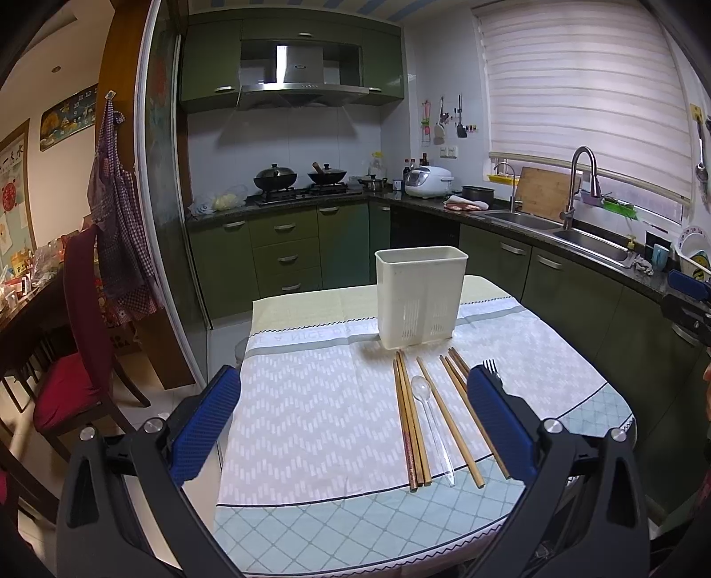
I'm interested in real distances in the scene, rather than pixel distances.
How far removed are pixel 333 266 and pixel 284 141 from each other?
1153mm

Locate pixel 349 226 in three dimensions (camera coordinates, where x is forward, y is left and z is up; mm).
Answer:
(1962, 30, 485)

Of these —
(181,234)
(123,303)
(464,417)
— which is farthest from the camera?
(181,234)

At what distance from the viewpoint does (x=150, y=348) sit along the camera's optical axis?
1.128 metres

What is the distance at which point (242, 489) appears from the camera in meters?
0.232

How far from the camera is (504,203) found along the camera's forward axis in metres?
1.503

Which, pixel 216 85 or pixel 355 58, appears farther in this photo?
pixel 355 58

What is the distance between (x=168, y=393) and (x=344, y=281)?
1.510 metres

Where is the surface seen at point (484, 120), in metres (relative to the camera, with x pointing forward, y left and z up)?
(1.430, -0.888, 1.167)

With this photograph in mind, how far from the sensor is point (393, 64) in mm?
1693

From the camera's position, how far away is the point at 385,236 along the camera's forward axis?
186.4cm

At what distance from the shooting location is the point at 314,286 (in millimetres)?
2053

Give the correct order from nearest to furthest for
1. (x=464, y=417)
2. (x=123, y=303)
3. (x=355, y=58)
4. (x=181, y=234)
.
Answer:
(x=464, y=417)
(x=123, y=303)
(x=181, y=234)
(x=355, y=58)

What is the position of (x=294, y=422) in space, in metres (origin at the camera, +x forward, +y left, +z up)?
(0.331, 0.078, -0.173)

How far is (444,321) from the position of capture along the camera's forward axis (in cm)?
46.0

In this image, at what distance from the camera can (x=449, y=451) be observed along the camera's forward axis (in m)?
0.276

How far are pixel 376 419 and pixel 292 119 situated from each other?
7.707 feet

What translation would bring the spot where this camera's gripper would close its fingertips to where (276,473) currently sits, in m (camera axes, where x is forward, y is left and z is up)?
(0.127, 0.089, -0.175)

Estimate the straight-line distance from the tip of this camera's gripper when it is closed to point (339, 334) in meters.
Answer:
0.385

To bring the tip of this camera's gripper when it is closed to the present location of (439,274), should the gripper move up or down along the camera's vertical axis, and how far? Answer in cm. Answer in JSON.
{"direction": "up", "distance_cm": 6.2}

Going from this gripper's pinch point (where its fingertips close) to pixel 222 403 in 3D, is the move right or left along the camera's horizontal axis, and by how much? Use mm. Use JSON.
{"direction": "left", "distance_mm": 50}

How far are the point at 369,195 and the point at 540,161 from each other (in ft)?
4.018

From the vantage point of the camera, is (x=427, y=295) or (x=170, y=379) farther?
(x=170, y=379)

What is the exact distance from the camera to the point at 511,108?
1237 millimetres

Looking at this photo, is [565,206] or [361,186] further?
[361,186]

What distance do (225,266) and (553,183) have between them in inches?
82.84

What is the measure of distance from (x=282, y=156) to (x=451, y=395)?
2238 mm
